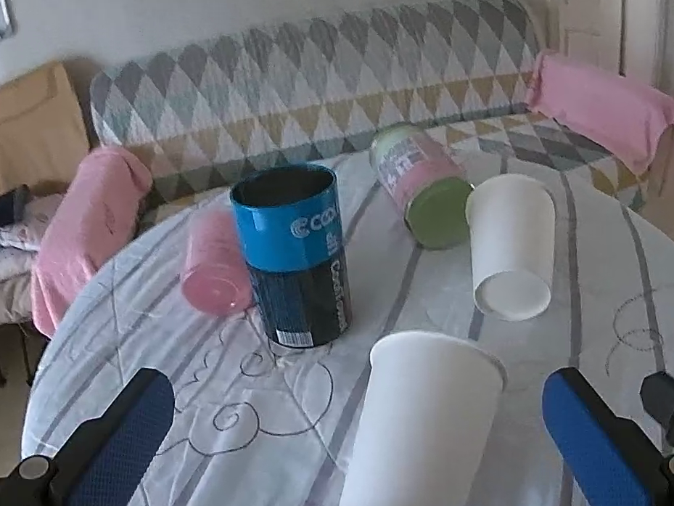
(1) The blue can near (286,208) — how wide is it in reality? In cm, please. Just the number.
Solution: 5.8
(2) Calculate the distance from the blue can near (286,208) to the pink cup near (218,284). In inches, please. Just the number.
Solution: 4.2
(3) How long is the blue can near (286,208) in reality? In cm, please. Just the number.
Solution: 11.7
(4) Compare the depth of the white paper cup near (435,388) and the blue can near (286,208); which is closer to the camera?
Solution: white paper cup
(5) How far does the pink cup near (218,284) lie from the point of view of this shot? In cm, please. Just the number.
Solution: 30.7
